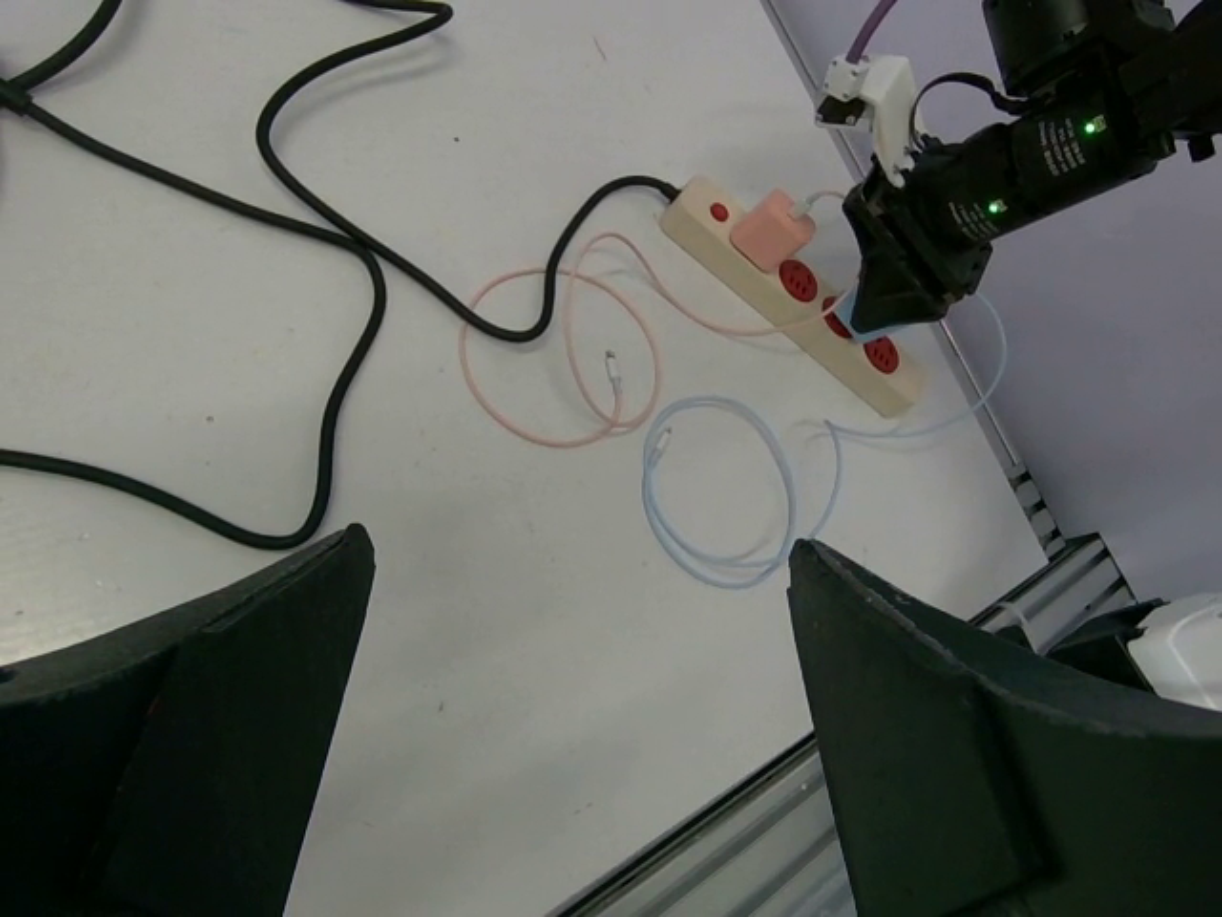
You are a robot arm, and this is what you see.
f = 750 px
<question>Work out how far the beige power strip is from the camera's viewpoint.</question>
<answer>58.3 centimetres</answer>
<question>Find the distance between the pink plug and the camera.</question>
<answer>52.4 centimetres</answer>
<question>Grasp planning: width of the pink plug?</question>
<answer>4.8 centimetres</answer>
